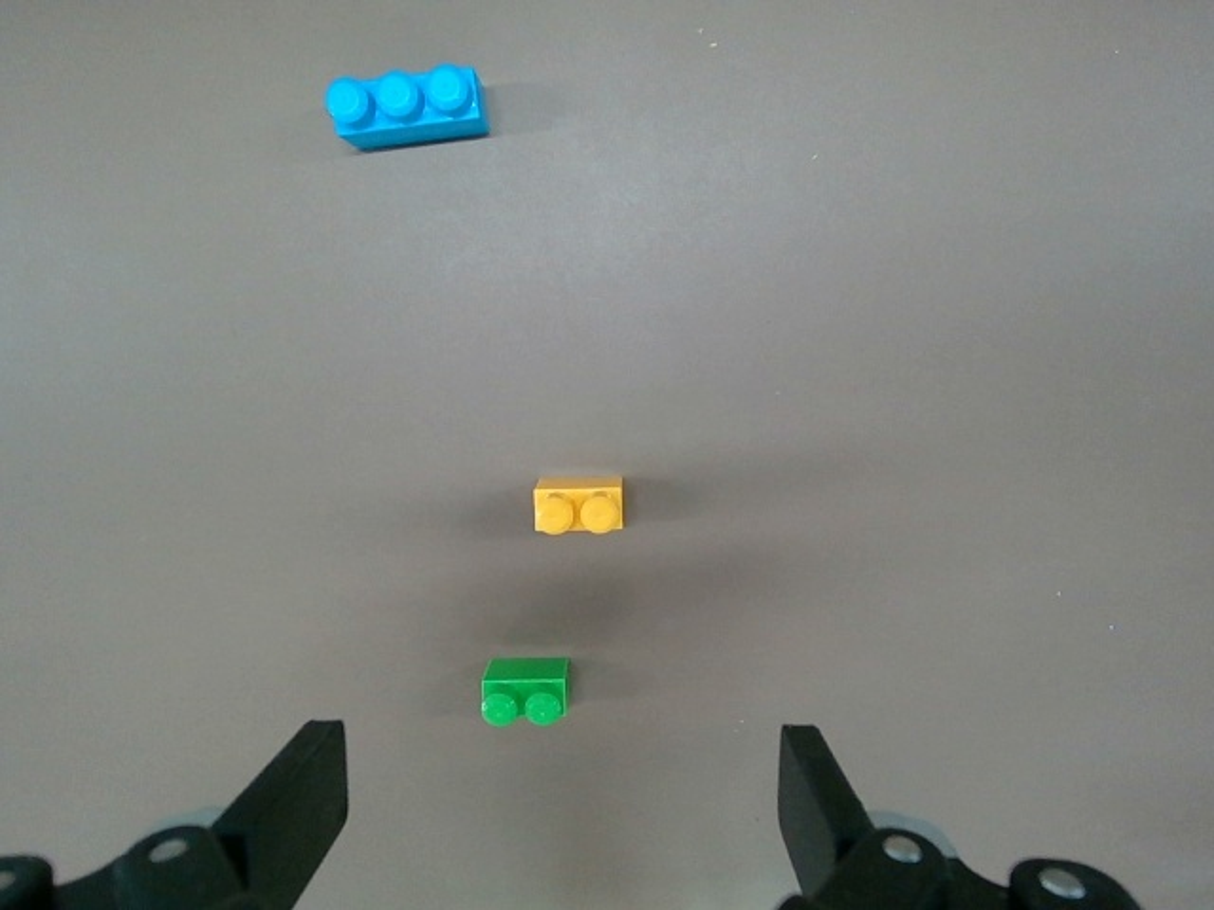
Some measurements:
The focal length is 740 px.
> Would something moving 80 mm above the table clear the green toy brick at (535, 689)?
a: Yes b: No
a
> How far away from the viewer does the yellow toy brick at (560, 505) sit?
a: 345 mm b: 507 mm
b
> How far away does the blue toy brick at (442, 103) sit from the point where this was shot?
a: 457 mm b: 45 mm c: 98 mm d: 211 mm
a
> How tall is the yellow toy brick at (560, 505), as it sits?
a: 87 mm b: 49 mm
b
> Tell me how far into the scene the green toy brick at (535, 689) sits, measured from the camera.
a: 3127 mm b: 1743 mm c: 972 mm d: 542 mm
d
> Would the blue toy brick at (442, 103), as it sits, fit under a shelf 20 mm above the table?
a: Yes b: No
b
